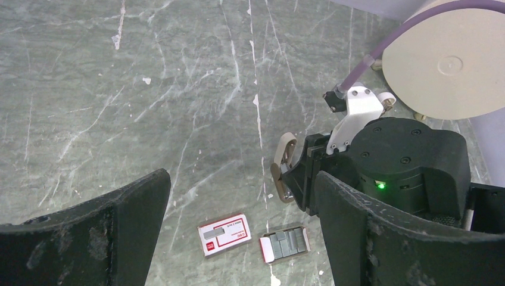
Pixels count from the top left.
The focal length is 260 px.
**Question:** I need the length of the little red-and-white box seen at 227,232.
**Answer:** About 6.7 cm

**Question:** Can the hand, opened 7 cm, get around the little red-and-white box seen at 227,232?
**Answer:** Yep

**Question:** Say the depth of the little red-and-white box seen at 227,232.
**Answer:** About 35.1 cm

